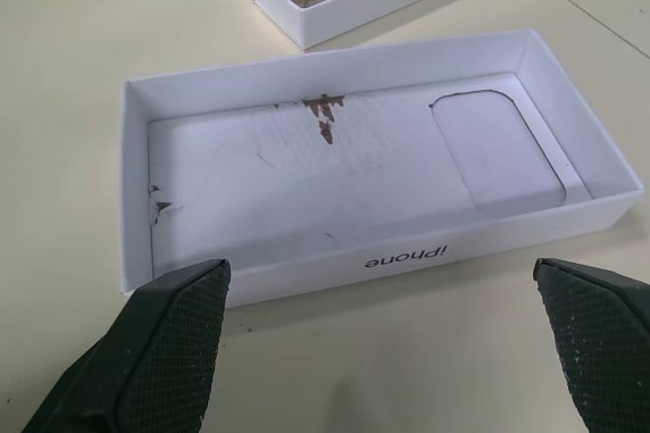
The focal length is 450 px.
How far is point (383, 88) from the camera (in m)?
0.242
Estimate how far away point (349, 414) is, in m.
0.159
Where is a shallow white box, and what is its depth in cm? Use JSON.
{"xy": [430, 153], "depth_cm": 22.7}
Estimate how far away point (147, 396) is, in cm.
6.2
